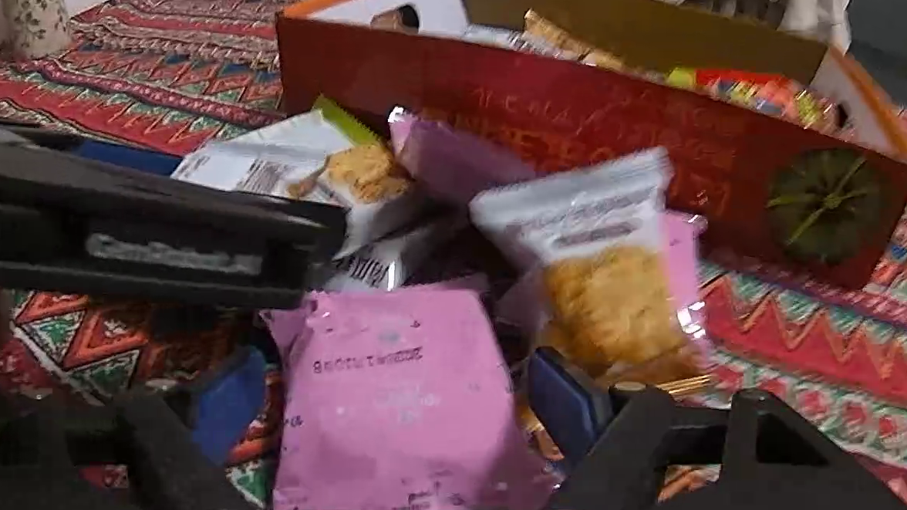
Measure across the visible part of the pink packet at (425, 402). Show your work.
True size: about 6.3 cm
Opposite edges: (284, 408), (515, 399)
Size in the image = sqrt((515 - 284)^2 + (408 - 399)^2) = 231 px
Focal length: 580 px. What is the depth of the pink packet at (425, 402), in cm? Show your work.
Distance = focal length * true size / size in the image = 580 * 6.3 / 231 = 15.8 cm
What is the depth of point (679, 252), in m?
0.20
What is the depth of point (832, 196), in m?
0.19
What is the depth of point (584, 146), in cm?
24.7
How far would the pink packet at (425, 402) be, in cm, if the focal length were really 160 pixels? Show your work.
Distance = focal length * true size / size in the image = 160 * 6.3 / 231 = 4.4 cm
